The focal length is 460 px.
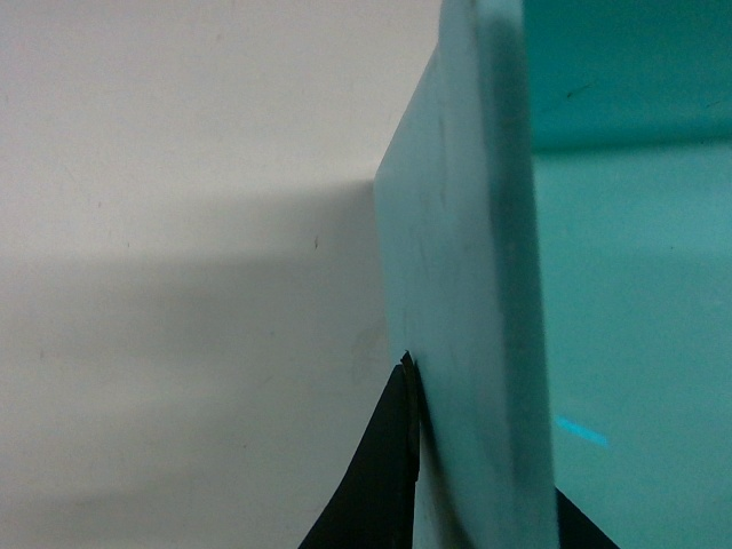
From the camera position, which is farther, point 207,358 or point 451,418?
point 207,358

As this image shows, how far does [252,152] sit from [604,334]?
13.7 cm

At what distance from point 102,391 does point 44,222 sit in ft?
0.20

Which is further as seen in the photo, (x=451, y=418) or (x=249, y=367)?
(x=249, y=367)

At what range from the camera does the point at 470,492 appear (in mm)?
68

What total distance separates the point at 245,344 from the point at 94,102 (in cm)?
9.7

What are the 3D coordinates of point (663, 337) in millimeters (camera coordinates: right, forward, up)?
(100, 161, -19)

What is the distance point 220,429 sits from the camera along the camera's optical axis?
0.528ft

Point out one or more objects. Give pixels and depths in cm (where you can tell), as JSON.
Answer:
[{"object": "white tabletop", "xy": [173, 229], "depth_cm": 15.9}, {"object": "wall", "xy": [469, 287]}]

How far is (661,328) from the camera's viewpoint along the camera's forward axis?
0.528 feet

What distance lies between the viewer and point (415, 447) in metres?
0.07

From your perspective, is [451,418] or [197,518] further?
[197,518]

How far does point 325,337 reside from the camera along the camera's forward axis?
0.529ft

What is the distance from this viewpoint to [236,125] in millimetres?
160

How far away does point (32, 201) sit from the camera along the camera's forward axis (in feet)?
0.51

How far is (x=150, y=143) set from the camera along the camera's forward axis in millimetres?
158

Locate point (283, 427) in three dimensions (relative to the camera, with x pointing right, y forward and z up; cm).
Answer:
(-3.3, 16.2, -5.0)

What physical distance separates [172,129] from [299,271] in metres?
0.07
